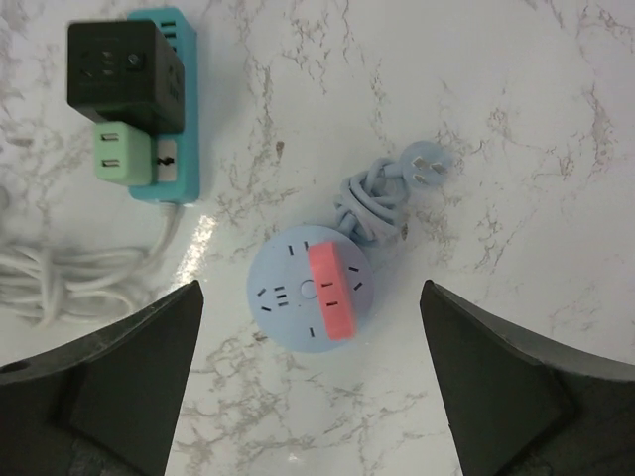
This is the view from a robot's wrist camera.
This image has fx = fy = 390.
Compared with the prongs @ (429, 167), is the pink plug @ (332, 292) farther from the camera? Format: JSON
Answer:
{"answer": false}
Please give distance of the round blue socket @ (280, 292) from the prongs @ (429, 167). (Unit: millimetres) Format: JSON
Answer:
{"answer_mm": 152}
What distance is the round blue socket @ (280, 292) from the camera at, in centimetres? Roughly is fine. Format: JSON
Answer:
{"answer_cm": 30}
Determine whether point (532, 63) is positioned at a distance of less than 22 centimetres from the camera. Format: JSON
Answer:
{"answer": false}
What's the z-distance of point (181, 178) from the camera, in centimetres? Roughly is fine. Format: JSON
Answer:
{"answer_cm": 31}
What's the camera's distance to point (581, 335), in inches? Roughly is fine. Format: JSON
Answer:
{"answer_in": 12}
